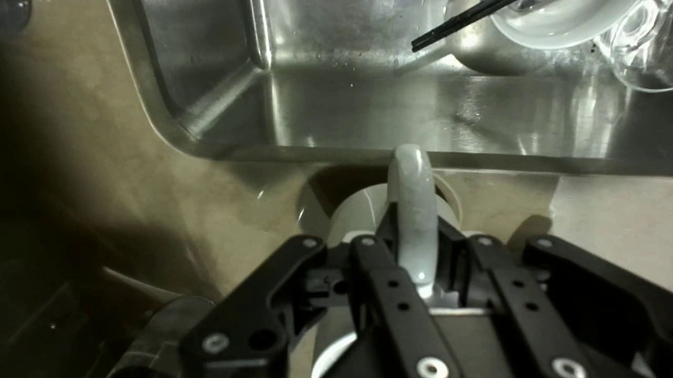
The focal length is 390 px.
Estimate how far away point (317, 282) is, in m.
0.120
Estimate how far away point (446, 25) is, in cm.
28.4
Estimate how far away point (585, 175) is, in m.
0.219
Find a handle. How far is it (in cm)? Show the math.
Position in the image: (410, 168)
Edge pixels: (398, 222), (437, 218)
Span in the image = sqrt((437 - 398)**2 + (222 - 218)**2) = 39 px
Physical span ~ 1.4 cm
Distance = focal length * physical span / span in the image = 390 * 1.4 / 39 = 14.0 cm
